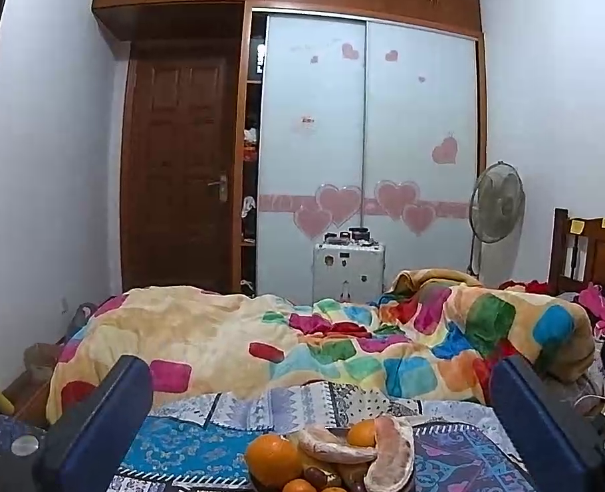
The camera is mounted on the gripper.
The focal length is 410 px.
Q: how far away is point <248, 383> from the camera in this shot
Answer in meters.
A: 0.78
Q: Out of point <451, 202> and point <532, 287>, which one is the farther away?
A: point <451, 202>
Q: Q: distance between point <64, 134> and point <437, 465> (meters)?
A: 2.34
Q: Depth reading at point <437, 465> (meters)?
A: 0.45
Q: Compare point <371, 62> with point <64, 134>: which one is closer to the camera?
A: point <64, 134>
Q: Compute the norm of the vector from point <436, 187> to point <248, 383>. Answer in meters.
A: 1.98
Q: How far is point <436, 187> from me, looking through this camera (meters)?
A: 2.41
